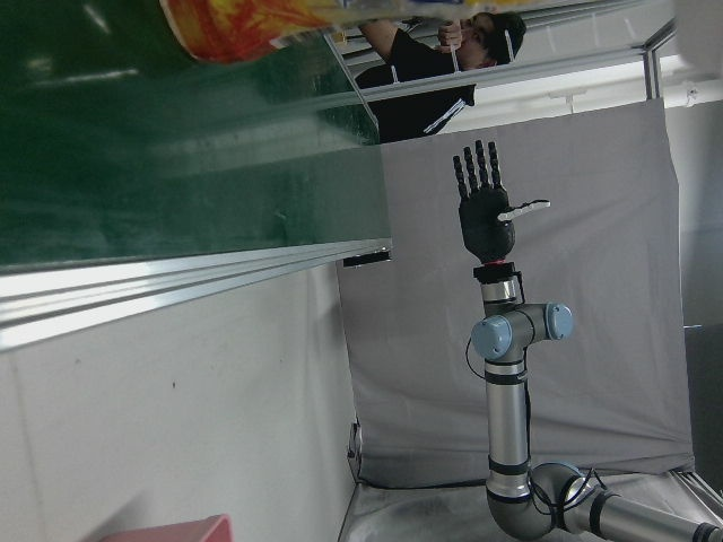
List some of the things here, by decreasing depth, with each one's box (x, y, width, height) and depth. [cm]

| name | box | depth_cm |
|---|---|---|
| grey curtain | [338, 102, 356, 386] | 144.0 |
| green chalkboard | [0, 0, 390, 273] | 17.7 |

